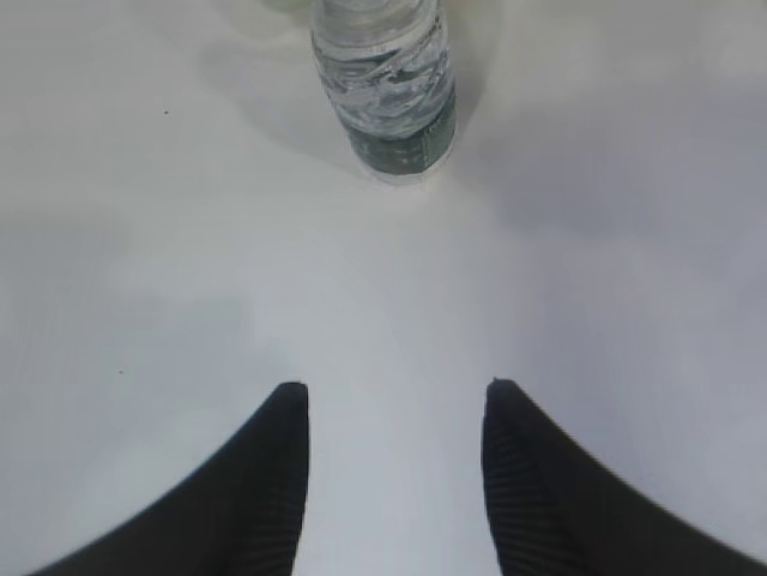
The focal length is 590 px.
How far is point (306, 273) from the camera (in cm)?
34.5
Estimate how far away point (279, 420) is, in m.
0.099
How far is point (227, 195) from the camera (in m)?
0.361
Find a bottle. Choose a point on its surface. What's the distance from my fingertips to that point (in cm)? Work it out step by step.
Where the fingertips would meet: pixel (395, 424), depth: about 12.0 cm
Bottle: pixel (381, 57), depth: about 21.8 cm
Forward = object depth - fingertip depth = 21.8 - 12.0 = 9.8 cm
Right of the fingertips: about -0.3 cm
Down from the fingertips: about -11.0 cm
Distance = sqrt(forward^2 + right^2 + down^2) = sqrt(9.8^2 + (-0.3)^2 + (-11.0)^2) = 14.7 cm
